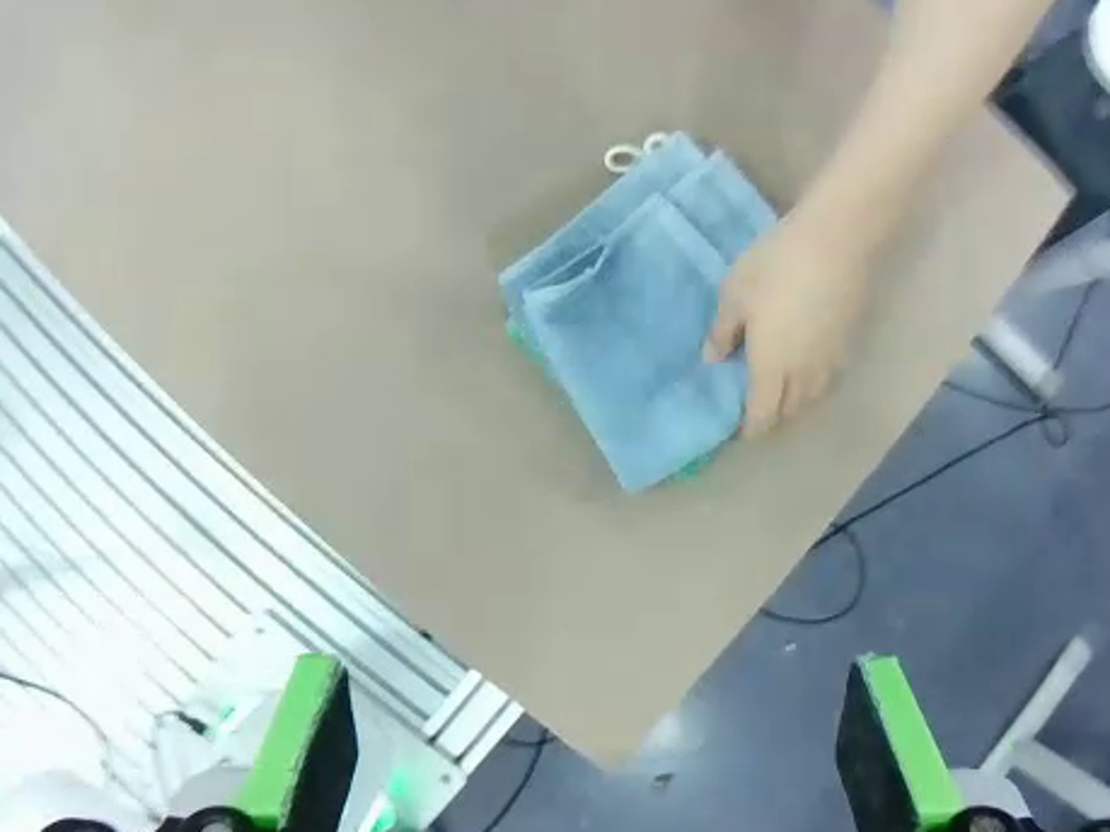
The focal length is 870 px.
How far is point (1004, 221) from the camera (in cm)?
64.6
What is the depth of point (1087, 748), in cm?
158.8
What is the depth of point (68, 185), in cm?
59.2
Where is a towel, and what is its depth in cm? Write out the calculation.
Location: (615, 298)
Edge pixels: (592, 204), (742, 410)
Size in the image = sqrt((742 - 592)**2 + (410 - 204)**2) = 255 px
True size ~ 17.5 cm
Depth = focal length * true size / size in the image = 870 * 17.5 / 255 = 59.7 cm
